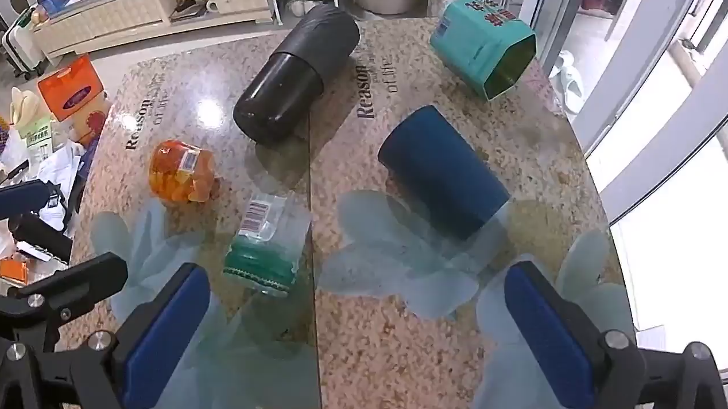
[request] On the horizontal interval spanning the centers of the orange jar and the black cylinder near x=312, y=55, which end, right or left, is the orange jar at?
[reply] left
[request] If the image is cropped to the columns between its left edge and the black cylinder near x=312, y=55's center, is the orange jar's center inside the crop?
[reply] yes
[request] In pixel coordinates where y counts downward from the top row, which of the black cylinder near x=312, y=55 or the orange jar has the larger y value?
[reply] the orange jar
